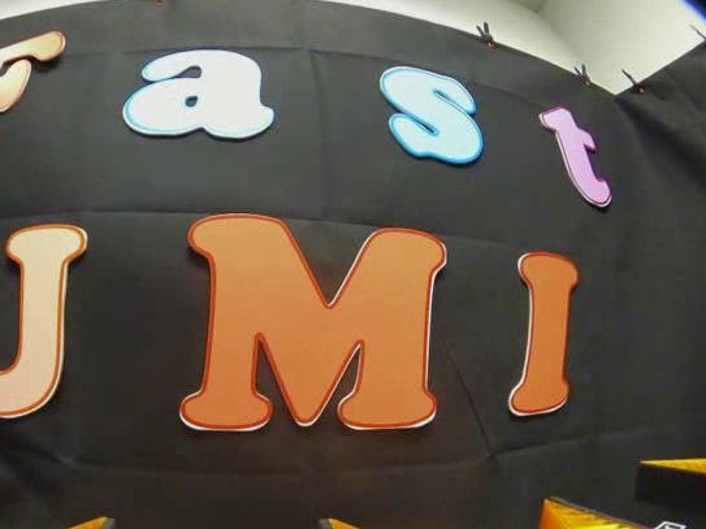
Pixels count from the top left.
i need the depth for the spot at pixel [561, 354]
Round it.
69 centimetres or so.

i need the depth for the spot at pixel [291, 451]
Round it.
53 centimetres or so.

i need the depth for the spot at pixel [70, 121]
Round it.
52 centimetres or so.

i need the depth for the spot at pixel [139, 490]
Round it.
45 centimetres or so.

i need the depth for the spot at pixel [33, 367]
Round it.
43 centimetres or so.

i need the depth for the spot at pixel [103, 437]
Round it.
45 centimetres or so.

